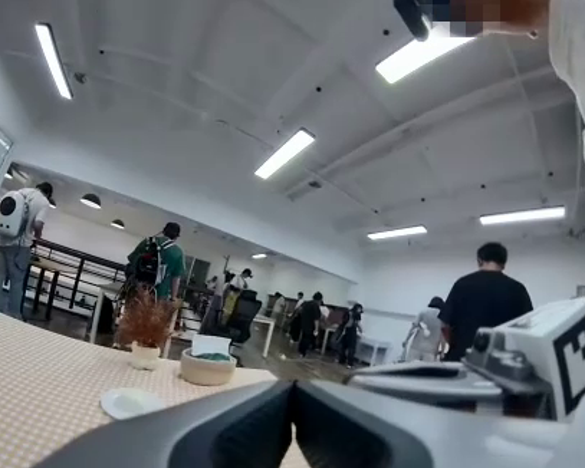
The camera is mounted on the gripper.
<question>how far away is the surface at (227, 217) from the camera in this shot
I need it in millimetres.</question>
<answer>3909 millimetres</answer>
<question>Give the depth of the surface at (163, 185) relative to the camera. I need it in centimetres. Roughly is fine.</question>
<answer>335 centimetres</answer>
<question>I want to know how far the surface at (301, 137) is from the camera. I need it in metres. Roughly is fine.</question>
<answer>2.27 metres</answer>
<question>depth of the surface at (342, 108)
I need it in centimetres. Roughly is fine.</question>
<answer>267 centimetres</answer>
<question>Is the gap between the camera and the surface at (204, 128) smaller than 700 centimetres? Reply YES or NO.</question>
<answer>YES</answer>
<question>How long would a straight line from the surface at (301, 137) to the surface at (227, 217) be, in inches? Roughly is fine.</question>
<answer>86 inches</answer>
